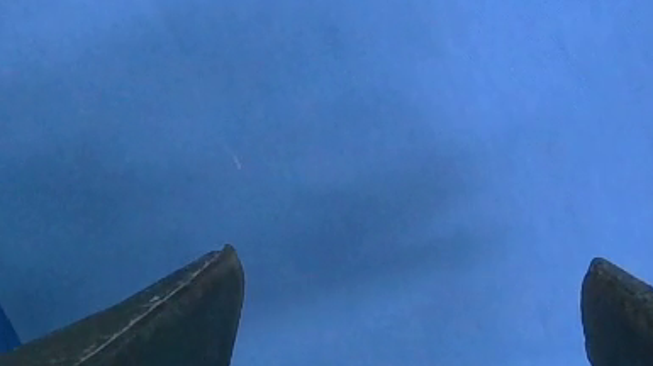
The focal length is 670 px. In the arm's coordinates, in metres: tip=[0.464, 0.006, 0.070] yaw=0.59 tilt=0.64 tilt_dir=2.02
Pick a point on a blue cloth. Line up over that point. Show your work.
Blue cloth: pixel (421, 46)
Spot straight below the gripper: (393, 214)
Offset right in the picture ≈ 0.008 m
Offset up in the picture ≈ 0.048 m
Picture right, in the arm's axes = (cos(yaw), sin(yaw)) = (cos(0.59), sin(0.59)) = (0.831, 0.556)
Picture up, in the arm's axes = (-sin(yaw), cos(yaw)) = (-0.556, 0.831)
Move = offset right × picture right + offset up × picture up = 0.008 × (0.831, 0.556) + 0.048 × (-0.556, 0.831) = (-0.020, 0.044) m
Target = tip + move = (0.464, 0.006) + (-0.020, 0.044) = (0.444, 0.050) m
Distance to move = √((-0.020)² + 0.044²) = 0.048 m
Already lined up (within 0.02 m)? 0.048 ≥ 0.02, so no
